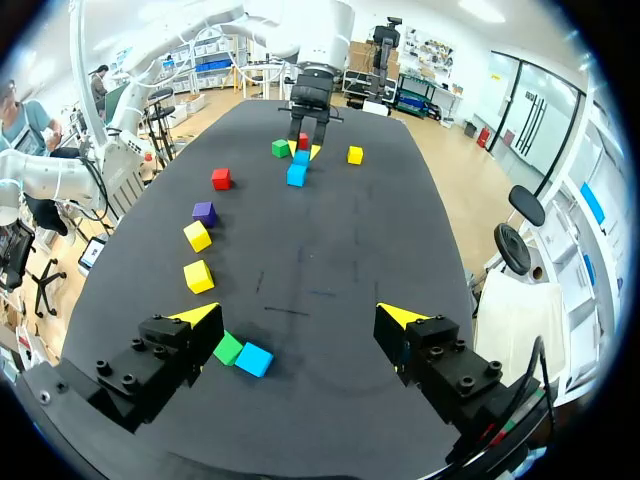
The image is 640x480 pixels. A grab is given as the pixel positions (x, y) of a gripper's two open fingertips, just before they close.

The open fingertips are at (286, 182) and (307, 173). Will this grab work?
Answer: No

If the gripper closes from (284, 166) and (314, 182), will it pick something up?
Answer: Yes

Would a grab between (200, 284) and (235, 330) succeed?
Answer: No

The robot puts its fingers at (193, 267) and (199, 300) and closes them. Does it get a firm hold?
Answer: Yes

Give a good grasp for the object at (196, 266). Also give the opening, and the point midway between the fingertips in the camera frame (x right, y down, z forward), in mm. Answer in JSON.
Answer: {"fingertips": [[185, 287], [218, 274]], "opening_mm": 53, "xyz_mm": [-144, 67, 263]}

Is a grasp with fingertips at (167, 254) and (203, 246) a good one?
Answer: No

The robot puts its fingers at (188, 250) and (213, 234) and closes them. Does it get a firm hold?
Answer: Yes

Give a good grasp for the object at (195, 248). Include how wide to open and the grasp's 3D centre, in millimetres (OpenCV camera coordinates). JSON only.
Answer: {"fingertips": [[186, 249], [213, 232]], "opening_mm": 52, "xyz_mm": [-167, 13, 303]}

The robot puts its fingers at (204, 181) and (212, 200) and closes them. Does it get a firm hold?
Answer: No

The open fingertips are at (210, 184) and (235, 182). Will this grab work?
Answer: Yes

